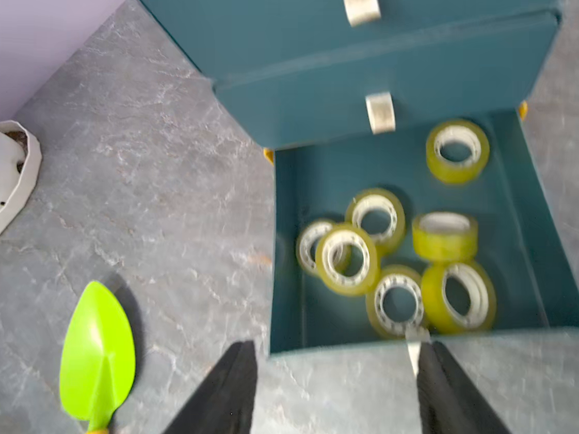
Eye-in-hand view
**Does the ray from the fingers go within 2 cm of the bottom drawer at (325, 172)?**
No

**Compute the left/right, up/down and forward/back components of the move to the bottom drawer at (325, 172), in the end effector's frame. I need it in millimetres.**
left 8 / down 60 / forward 224

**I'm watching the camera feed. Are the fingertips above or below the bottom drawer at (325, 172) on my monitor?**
Below

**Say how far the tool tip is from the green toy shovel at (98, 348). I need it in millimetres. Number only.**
299

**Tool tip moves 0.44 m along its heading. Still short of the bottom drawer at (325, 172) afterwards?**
No

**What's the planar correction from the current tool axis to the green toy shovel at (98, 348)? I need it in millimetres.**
left 201 / down 173

